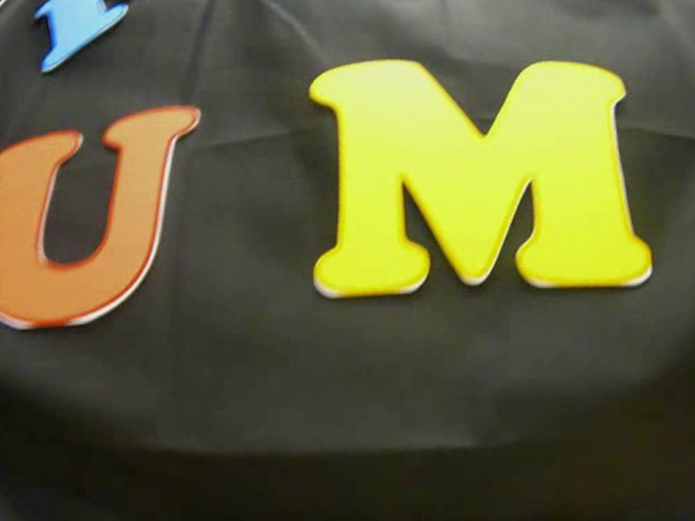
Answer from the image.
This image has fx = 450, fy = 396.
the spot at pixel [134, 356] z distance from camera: 14.2 in
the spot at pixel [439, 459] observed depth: 12.6 in
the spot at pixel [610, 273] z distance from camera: 13.1 in
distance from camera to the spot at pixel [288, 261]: 14.6 in
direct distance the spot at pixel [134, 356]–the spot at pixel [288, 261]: 6.7 in
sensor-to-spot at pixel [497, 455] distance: 12.4 in
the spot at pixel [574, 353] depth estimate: 12.8 in
